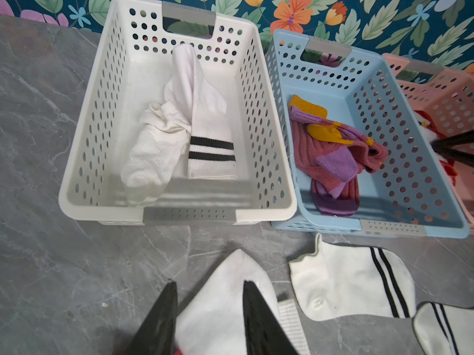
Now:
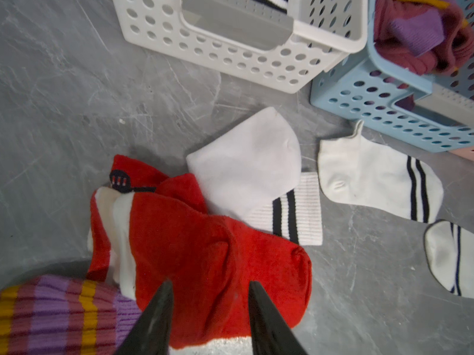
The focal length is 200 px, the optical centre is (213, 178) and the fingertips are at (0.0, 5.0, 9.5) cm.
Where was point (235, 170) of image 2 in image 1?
[216, 326]
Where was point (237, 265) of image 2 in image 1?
out of view
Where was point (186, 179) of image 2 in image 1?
out of view
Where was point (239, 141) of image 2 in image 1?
[215, 291]
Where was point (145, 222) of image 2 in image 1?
out of view
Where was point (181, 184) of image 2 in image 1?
out of view
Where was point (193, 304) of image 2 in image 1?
out of view
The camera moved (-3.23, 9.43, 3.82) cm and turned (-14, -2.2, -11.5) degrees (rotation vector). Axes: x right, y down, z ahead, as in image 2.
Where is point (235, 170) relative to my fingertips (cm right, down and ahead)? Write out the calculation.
Match in image 1: (216, 326)
Lens distortion: small, but non-square pixels can throw off triangulation
Depth ≈ 19.6 cm
Right of the camera = (x − centre x) × depth / focal length = (235 − 213) × 19.6 / 200 = 2.2 cm
Down from the camera = (y − centre y) × depth / focal length = (170 − 178) × 19.6 / 200 = -0.8 cm
From the fingertips = (right, down, depth) − fingertips = (2.2, -0.8, 19.6) − (0.0, 5.0, 9.5) = (2.2, -5.8, 10.1) cm
Between the fingers? no
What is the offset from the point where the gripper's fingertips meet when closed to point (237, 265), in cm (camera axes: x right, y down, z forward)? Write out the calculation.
Match in image 1: out of view, so can't triangulate
Depth ≈ 13.3 cm
Right of the camera ≈ 1.6 cm
Down from the camera ≈ 5.4 cm
From the fingertips = (right, down, depth) − fingertips = (1.6, 5.4, 13.3) − (0.0, 5.0, 9.5) = (1.6, 0.4, 3.8) cm
Between the fingers? no
